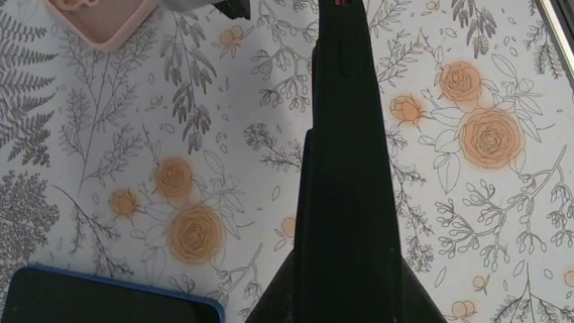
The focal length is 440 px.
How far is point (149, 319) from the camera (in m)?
0.276
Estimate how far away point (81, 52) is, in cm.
32.0
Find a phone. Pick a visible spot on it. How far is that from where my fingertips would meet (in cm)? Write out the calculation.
Where the fingertips would meet: pixel (345, 272), depth: about 9.5 cm
Phone: pixel (78, 315), depth: about 28.0 cm
Ahead = object depth - fingertip depth = 28.0 - 9.5 = 18.5 cm
Right of the fingertips: about -16.9 cm
Down from the fingertips: about 9.5 cm
Straight-line distance = sqrt(ahead^2 + right^2 + down^2) = sqrt(18.5^2 + (-16.9)^2 + 9.5^2) = 26.8 cm
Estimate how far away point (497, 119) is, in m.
0.281
